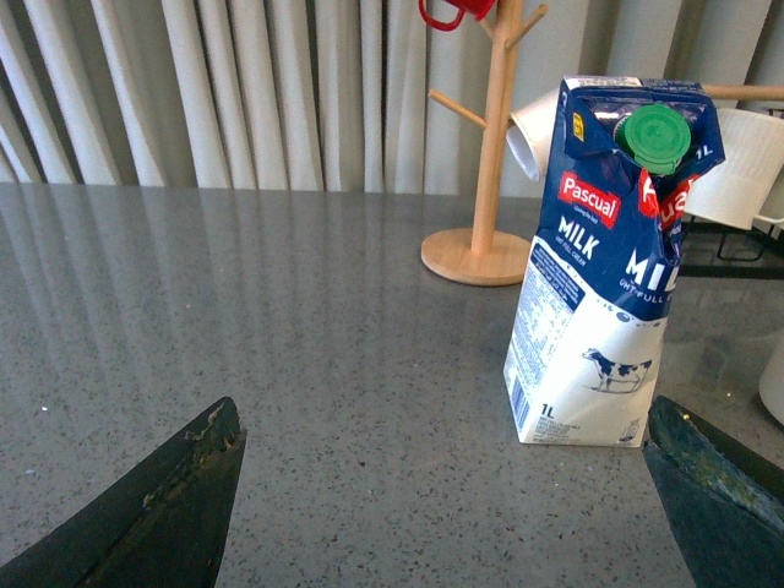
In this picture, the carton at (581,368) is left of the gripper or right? I'd say right.
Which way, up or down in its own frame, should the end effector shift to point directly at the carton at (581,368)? For pointing at the carton at (581,368), the required vertical shift in the gripper's own frame is down.
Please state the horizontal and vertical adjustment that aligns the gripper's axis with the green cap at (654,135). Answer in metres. Shift 0.109 metres to the right and 0.025 metres up.
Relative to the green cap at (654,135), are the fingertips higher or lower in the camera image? In the camera image, the fingertips appear lower than the green cap at (654,135).
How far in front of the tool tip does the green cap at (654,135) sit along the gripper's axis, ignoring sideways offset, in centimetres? Looks like 14.7 centimetres.
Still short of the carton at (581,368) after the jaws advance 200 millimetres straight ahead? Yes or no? no
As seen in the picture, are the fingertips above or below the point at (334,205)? The fingertips appear below the point at (334,205) in the picture.
